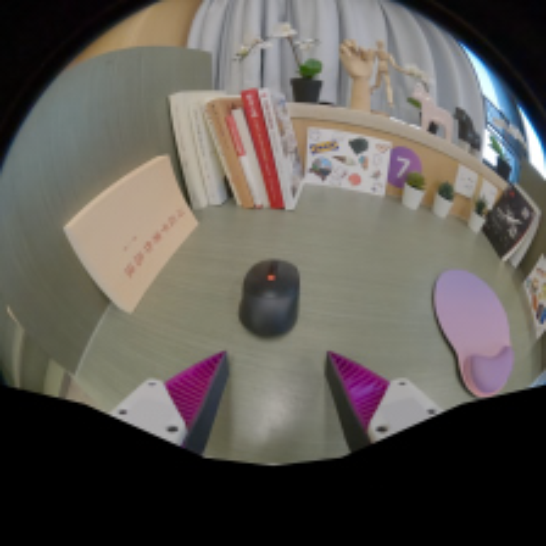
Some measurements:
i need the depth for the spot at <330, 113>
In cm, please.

38.4 centimeters

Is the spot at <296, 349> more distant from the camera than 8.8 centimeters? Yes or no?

yes

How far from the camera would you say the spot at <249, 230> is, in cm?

36.5 centimeters

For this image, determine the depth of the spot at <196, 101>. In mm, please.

276 millimeters

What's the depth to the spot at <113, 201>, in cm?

21.2 centimeters

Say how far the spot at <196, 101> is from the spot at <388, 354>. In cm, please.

49.7 centimeters

